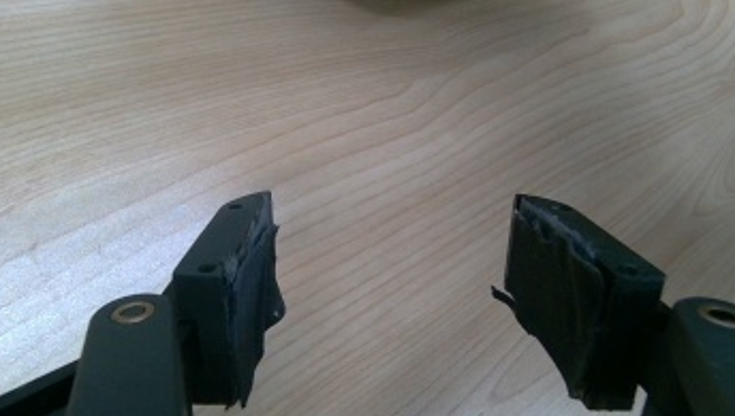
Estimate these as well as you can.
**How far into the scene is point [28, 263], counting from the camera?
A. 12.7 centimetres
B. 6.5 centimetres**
A

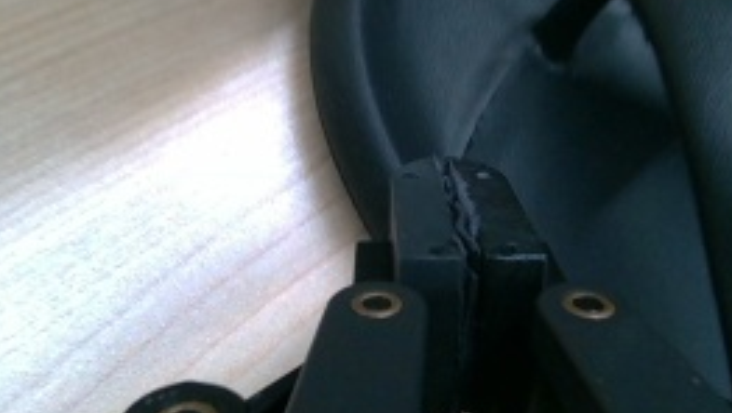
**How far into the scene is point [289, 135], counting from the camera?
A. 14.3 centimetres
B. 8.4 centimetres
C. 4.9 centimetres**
A

